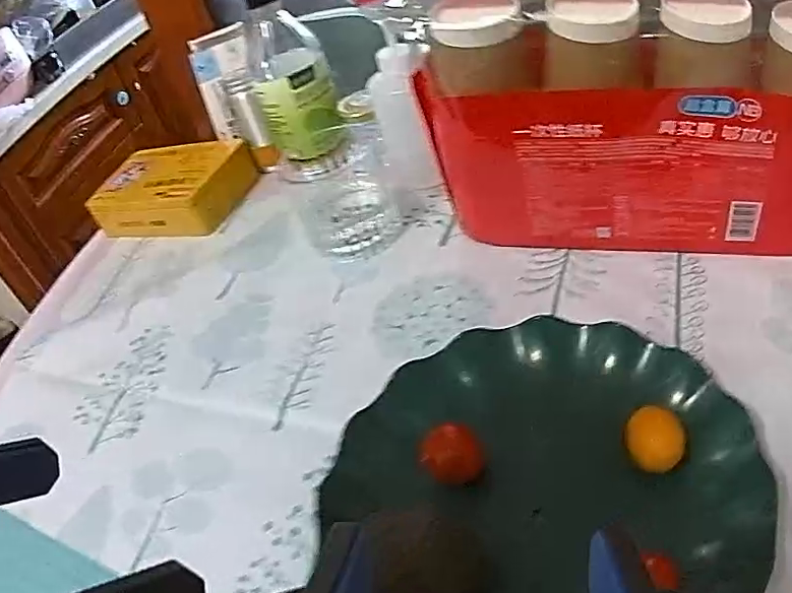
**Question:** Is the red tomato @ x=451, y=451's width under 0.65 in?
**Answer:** No.

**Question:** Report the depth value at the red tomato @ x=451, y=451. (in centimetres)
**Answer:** 33.3 cm.

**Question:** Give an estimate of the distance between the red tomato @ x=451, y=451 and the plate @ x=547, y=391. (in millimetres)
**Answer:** 74 mm.

